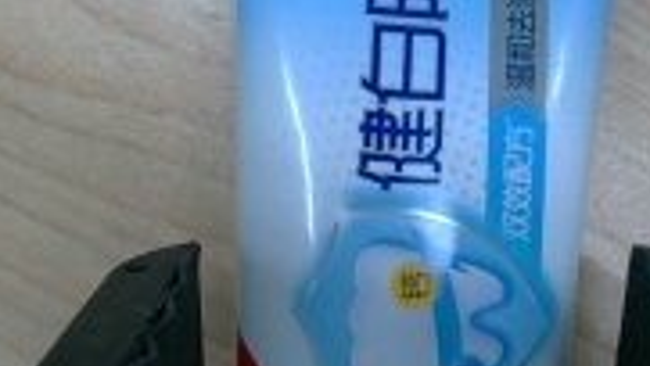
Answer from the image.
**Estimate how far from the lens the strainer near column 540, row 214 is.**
I can't spot any strainer.

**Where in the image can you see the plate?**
I can't answer that: there isn't a plate in the photo.

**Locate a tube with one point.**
column 411, row 145

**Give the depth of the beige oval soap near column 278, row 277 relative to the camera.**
I can't answer that: there isn't a beige oval soap in the photo.

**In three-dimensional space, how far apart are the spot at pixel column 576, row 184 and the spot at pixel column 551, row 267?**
approx. 0.01 meters

